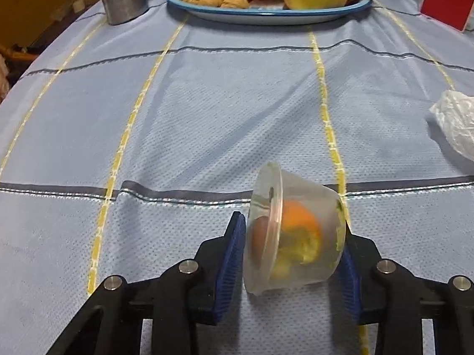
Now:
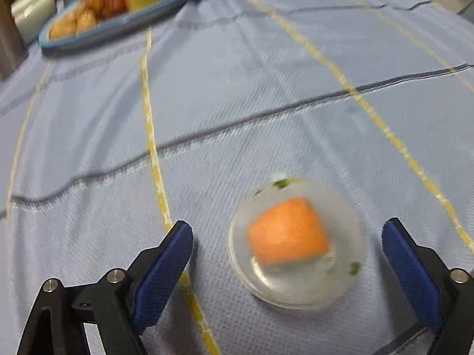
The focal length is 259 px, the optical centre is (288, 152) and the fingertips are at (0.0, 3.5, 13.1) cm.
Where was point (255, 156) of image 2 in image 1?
[437, 225]
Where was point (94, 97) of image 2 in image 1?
[251, 87]
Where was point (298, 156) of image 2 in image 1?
[469, 235]
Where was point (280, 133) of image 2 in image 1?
[456, 205]
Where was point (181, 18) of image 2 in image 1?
[351, 36]
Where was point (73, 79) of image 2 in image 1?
[217, 56]
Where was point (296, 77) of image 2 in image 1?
[467, 147]
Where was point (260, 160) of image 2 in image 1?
[440, 230]
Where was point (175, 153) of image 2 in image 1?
[365, 196]
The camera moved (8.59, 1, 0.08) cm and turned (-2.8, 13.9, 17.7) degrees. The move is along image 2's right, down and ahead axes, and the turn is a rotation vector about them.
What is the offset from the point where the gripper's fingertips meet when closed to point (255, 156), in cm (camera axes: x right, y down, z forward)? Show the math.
Match in image 1: (437, 225)
Lens distortion: too large to triangulate
Depth ≈ 15.7 cm
Right of the camera = (x - centre x) × depth / focal length = (255 - 288) × 15.7 / 259 = -2.0 cm
Down from the camera = (y - centre y) × depth / focal length = (156 - 152) × 15.7 / 259 = 0.2 cm
From the fingertips = (right, down, depth) - fingertips = (-2.0, 0.2, 15.7) - (0.0, 3.5, 13.1) = (-2.0, -3.3, 2.6) cm
Would closing now pinch that exact spot? no
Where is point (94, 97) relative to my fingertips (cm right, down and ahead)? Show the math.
Match in image 1: (251, 87)
Lens distortion: too large to triangulate
Depth ≈ 18.1 cm
Right of the camera ≈ -17.4 cm
Down from the camera ≈ -5.0 cm
From the fingertips = (right, down, depth) - fingertips = (-17.4, -5.0, 18.1) - (0.0, 3.5, 13.1) = (-17.4, -8.5, 5.0) cm
Would closing now pinch that exact spot? no
